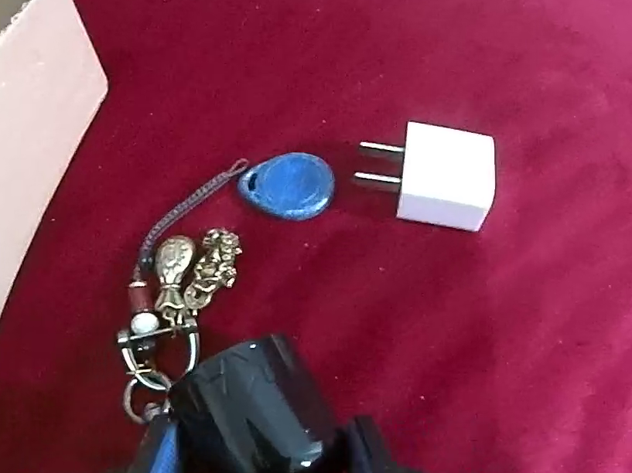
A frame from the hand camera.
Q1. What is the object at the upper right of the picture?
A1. It is a white plug adapter with two metal prongs.

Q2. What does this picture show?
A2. A white plug adapter, a blue key fob and a keychain with metallic charms lie on a dark red cloth, with a shiny black object at the bottom edge.

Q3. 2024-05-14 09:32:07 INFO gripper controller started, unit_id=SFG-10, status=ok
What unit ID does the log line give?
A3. SFG-10

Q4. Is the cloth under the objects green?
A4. No, it's dark red.

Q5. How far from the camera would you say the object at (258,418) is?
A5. about 10.9 centimetres

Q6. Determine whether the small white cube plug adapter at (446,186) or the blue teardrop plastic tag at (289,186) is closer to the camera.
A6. the small white cube plug adapter

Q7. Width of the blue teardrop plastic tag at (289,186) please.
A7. about 3.5 centimetres

